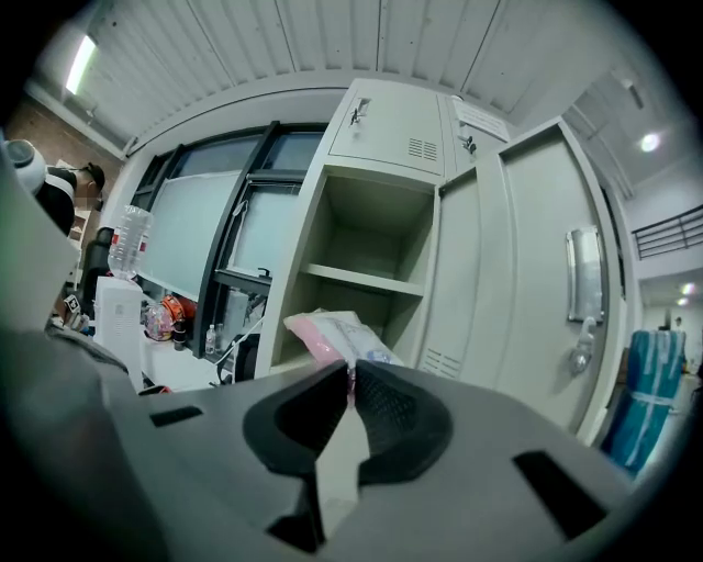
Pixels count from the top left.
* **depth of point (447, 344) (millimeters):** 215
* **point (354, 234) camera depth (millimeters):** 713
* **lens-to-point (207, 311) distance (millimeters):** 997
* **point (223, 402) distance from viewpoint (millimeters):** 43
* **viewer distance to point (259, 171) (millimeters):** 1101
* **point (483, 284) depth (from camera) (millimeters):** 178
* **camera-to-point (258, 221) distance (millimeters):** 1131
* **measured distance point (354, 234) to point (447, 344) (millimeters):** 591
